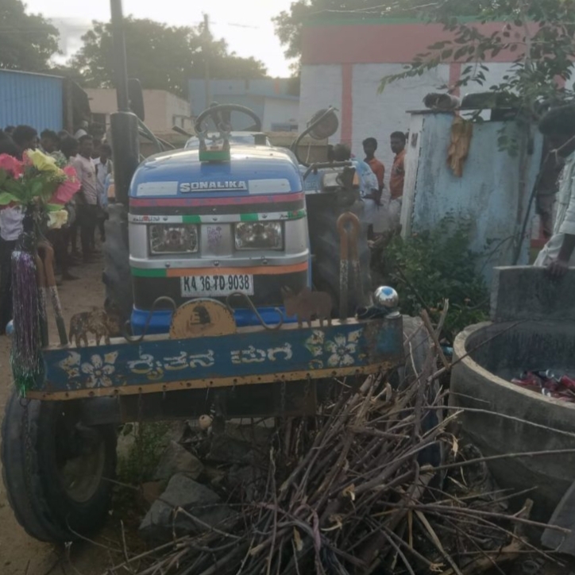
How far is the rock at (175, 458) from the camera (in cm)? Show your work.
Endpoints: (156, 466), (204, 466)
Actual size ≈ 26.3 cm
Size in the image = 204 - 156 = 48 px
Focal length ≈ 720 px
Depth = focal length * actual size / size in the image = 720 * 26.3 / 48 = 394.5 cm
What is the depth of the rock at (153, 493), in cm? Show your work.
Endpoints: (140, 486), (165, 486)
Actual size ≈ 13.6 cm
Size in the image = 165 - 140 = 25 px
Depth = focal length * actual size / size in the image = 720 * 13.6 / 25 = 391.7 cm
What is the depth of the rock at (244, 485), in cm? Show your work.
Endpoints: (226, 480), (266, 480)
Actual size ≈ 18.6 cm
Size in the image = 266 - 226 = 40 px
Depth = focal length * actual size / size in the image = 720 * 18.6 / 40 = 334.8 cm
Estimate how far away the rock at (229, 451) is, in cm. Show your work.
Endpoints: (209, 446), (252, 456)
Actual size ≈ 24.4 cm
Size in the image = sqrt((252 - 209)^2 + (456 - 446)^2) = 44 px
Depth = focal length * actual size / size in the image = 720 * 24.4 / 44 = 399.3 cm
